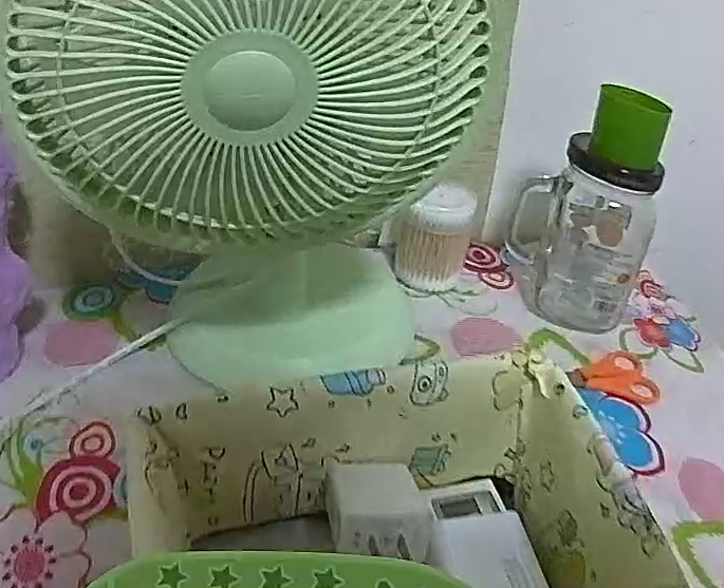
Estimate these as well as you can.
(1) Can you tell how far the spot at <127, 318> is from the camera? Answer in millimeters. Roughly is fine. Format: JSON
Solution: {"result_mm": 455}
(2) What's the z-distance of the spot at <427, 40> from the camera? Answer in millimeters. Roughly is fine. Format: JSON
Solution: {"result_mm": 244}
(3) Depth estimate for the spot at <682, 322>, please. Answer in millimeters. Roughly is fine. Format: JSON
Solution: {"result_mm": 524}
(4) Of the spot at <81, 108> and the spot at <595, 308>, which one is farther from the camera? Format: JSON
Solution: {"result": "spot at <595, 308>"}
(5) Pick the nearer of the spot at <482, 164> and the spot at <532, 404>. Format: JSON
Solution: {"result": "spot at <532, 404>"}
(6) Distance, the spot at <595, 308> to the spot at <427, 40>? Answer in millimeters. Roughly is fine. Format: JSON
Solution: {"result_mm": 289}
